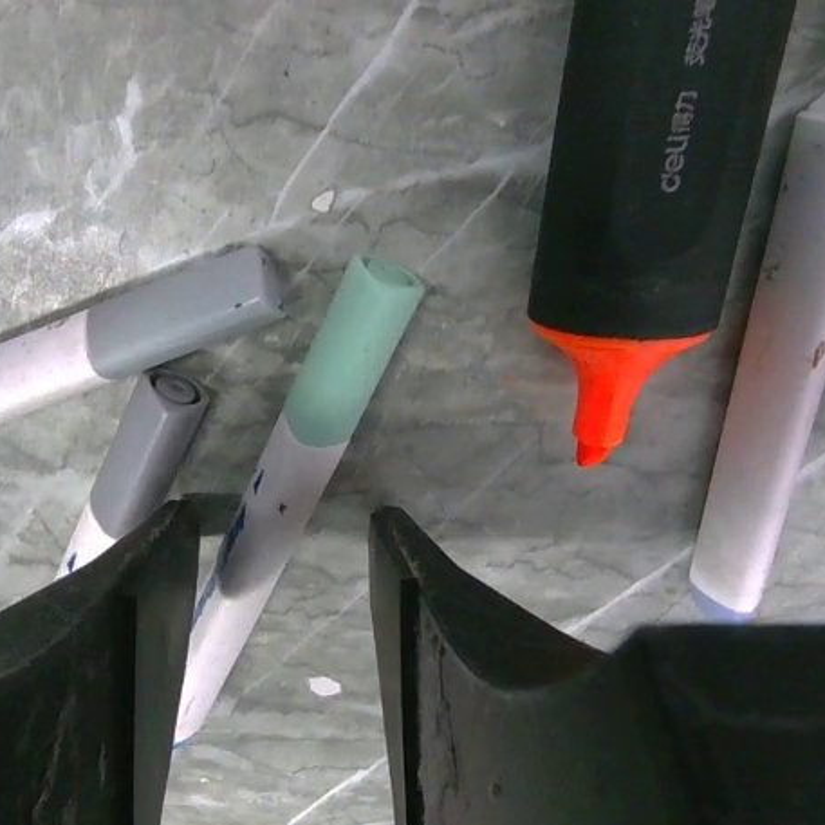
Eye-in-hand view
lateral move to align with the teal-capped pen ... left by 0.1in
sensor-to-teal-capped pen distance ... 5.6in
